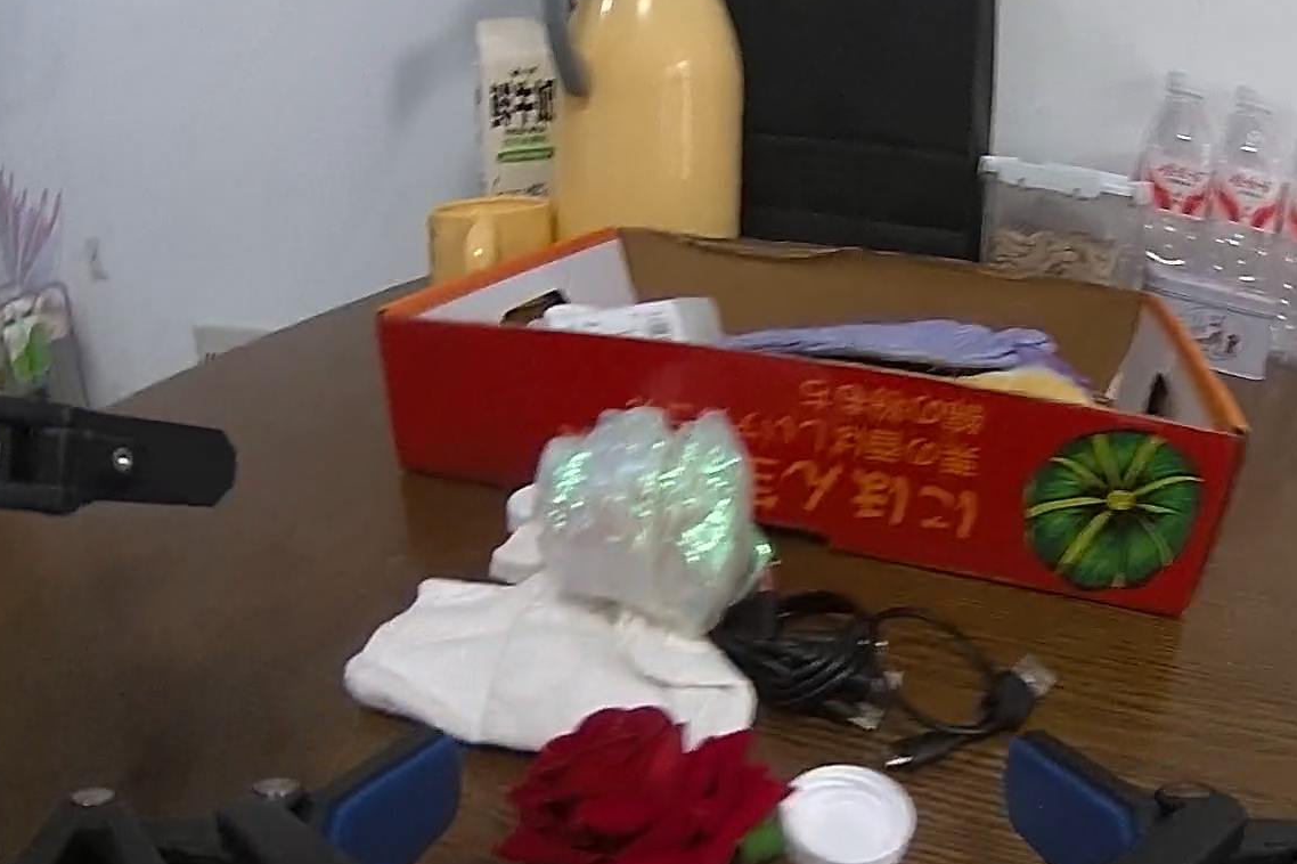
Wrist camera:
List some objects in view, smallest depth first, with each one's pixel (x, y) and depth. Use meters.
- white cloth: [520, 666]; 0.219 m
- black cable: [820, 653]; 0.224 m
- red cardboard box: [1123, 500]; 0.256 m
- purple cloth: [952, 347]; 0.335 m
- yellow mug: [466, 237]; 0.552 m
- clear plastic water bottle: [1246, 194]; 0.557 m
- clear plastic container: [1047, 219]; 0.567 m
- clear plastic water bottle: [1174, 163]; 0.579 m

